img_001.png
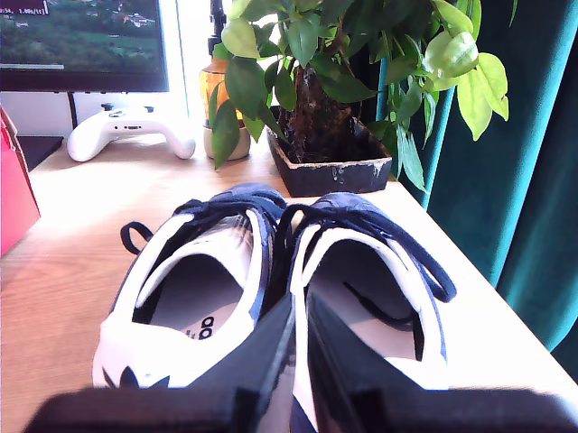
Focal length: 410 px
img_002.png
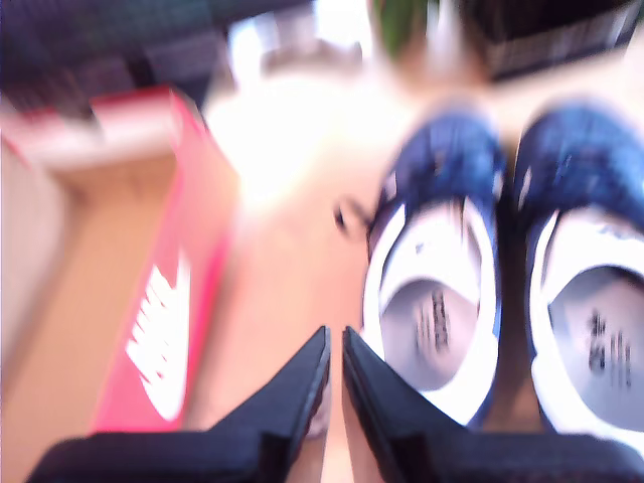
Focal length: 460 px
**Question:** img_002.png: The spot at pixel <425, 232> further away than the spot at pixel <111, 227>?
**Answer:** no

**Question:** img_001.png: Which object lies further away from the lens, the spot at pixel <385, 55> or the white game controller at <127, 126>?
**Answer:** the white game controller at <127, 126>

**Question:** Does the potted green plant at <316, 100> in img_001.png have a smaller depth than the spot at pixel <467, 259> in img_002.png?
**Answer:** no

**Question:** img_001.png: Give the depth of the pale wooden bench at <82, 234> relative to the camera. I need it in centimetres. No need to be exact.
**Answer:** 39 centimeters

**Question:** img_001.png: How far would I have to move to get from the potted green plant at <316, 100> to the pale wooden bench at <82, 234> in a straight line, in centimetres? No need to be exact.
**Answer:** 29 centimeters

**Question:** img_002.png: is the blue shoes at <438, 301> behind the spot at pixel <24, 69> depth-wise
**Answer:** no

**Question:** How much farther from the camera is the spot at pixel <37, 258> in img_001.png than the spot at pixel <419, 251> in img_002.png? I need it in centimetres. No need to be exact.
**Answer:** 9 centimeters

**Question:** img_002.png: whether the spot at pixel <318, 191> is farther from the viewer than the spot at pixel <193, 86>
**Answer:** no

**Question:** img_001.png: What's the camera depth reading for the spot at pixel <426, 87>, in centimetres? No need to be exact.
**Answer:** 41 centimeters

